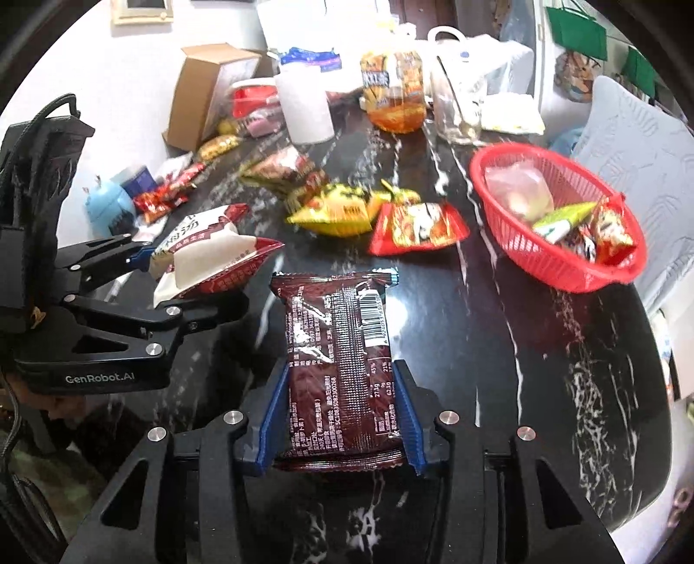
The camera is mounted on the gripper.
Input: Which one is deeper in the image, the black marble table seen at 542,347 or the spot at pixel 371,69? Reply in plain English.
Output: Between the spot at pixel 371,69 and the black marble table seen at 542,347, the greater distance from the camera belongs to the spot at pixel 371,69.
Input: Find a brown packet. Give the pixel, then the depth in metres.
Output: 341,360, 0.108 m
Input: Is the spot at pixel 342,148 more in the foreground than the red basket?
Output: no
